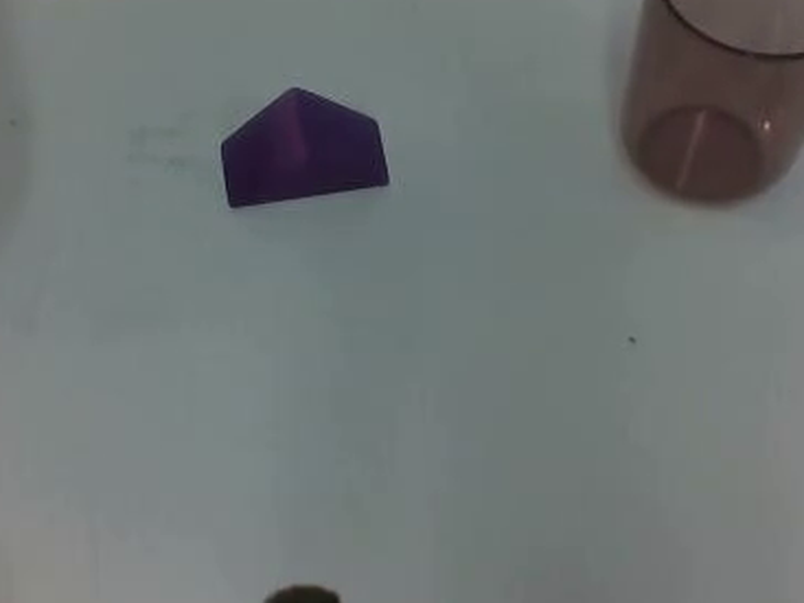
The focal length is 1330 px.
3.1 inches wide hole, the block pass or not
(yes/no) -> yes
Report the longest visible dimension of the block. Give it in inches. -> 2.3
